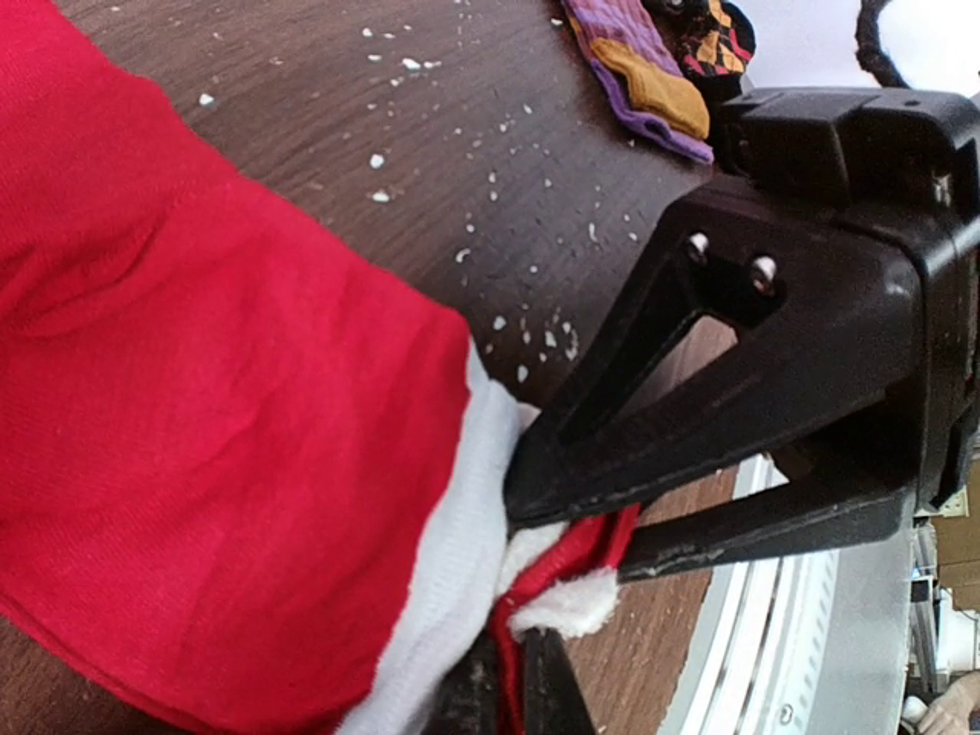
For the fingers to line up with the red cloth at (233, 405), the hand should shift four centimetres to the left.
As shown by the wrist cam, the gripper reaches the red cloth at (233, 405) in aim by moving up.
